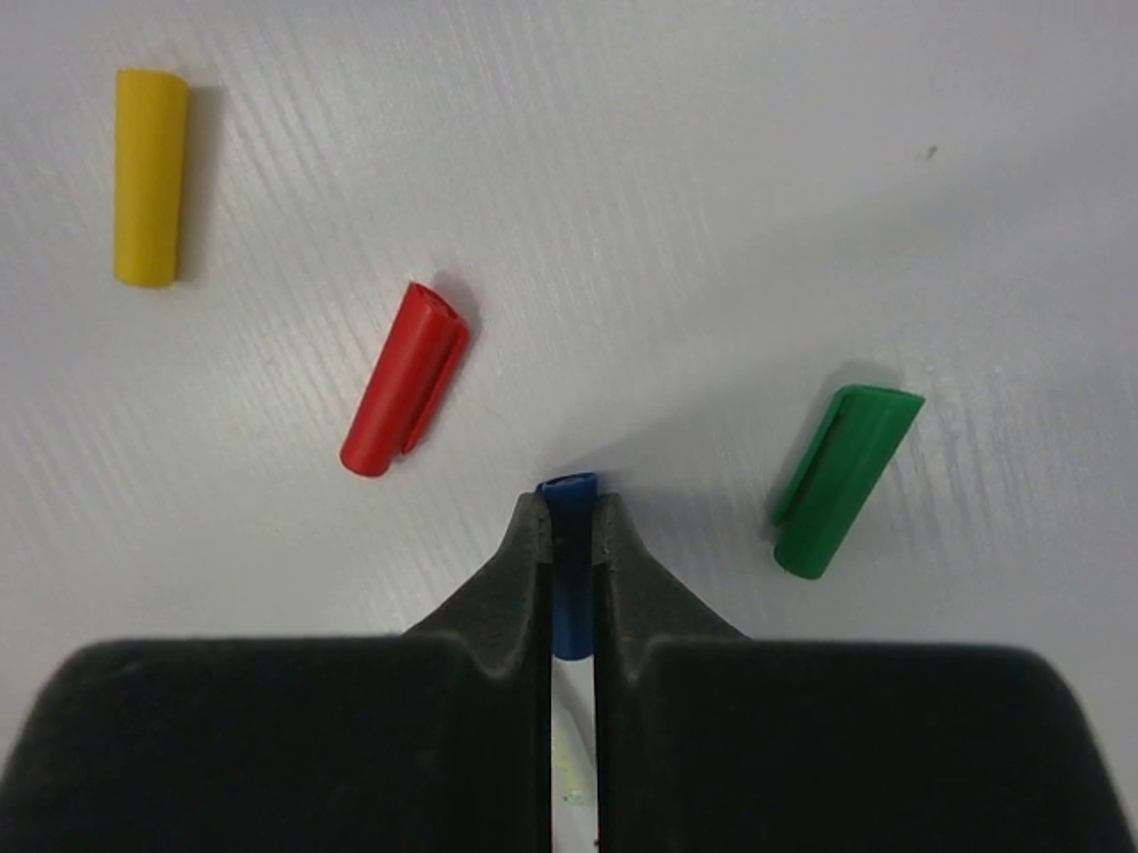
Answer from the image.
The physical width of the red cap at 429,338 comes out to 0.6 inches.
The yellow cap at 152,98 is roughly 0.5 inches across.
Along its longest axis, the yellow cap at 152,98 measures 1.6 inches.
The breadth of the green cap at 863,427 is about 0.5 inches.
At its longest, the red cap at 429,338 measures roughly 1.6 inches.
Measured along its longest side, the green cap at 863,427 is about 1.6 inches.
